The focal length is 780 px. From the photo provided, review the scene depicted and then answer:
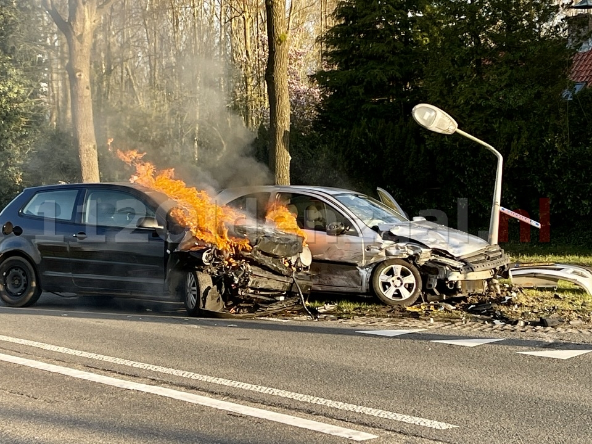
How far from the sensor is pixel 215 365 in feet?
22.2

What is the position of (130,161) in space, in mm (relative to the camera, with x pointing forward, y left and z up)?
(12390, 2640, 958)

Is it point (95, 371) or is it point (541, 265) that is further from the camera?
point (541, 265)

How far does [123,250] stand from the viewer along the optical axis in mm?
9947

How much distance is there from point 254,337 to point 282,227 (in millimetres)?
2529

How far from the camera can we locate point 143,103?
107 ft

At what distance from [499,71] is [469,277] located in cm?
1143

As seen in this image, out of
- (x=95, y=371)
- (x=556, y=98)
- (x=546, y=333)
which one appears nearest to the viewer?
(x=95, y=371)

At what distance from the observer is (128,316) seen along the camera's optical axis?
387 inches

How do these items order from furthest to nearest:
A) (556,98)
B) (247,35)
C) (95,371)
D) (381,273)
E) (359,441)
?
(247,35) > (556,98) > (381,273) > (95,371) > (359,441)

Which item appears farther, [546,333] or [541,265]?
[541,265]

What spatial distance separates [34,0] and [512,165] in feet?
42.5

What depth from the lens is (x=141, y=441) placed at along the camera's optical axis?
15.6 ft

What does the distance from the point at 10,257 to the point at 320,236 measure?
436 centimetres

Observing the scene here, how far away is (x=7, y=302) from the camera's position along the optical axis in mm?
10803

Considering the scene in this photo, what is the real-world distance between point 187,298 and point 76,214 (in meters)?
2.16

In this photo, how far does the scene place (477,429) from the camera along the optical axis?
4902 mm

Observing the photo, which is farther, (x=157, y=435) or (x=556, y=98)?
(x=556, y=98)

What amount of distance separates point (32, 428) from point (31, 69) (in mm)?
33177

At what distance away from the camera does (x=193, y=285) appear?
948cm

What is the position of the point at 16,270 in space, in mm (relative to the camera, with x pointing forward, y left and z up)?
(10811, 3885, -674)

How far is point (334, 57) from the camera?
26400 mm

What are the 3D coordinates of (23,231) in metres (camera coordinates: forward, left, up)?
(10.80, 3.80, -0.13)
